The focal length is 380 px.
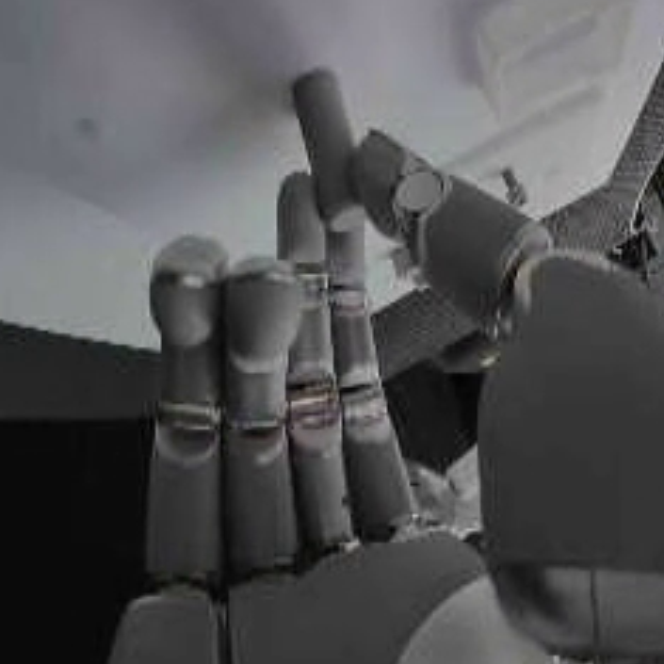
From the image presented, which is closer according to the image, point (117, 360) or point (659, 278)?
point (117, 360)

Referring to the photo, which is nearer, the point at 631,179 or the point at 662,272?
the point at 631,179

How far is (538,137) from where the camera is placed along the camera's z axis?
185 millimetres

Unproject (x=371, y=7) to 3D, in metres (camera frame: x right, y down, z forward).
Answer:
(0.009, -0.086, 0.108)

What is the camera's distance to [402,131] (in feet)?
0.548

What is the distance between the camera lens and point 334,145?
10.9 cm

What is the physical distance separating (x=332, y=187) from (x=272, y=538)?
0.078 metres

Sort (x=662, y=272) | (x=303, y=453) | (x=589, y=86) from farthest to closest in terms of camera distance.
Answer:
(x=662, y=272) → (x=589, y=86) → (x=303, y=453)

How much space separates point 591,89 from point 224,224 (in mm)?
212

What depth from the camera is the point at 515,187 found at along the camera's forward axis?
0.202m

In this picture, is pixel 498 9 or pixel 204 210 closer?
pixel 498 9

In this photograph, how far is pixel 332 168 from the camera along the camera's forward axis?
10.9cm

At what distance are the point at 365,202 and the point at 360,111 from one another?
64mm

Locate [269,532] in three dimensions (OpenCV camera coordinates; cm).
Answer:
(-1.6, 3.8, 8.7)

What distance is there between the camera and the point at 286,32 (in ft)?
0.358

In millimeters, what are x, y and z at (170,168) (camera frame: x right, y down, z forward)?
(-66, -50, 142)

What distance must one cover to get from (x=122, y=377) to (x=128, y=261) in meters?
0.151

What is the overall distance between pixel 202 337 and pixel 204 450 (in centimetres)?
2.1

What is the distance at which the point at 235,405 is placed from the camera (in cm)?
9.0

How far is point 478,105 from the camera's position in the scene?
0.538 feet

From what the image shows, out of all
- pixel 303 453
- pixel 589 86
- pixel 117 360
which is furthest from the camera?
pixel 117 360

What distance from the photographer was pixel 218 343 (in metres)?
0.093
